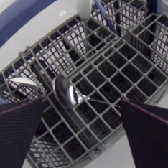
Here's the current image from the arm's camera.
### How far into the scene is the pale-handled utensil at (79,4), counting from the camera? (in cm) Just the number.
18.5

### What's the camera's distance to the metal utensil at (69,92)? (in cm) Just the number.
14.5

### Give me the range from the camera to the spot at (28,125). (in cm) Just the number.
9.1

### Distance of the spot at (141,31) from the lens? (in cm) Just the number.
16.7

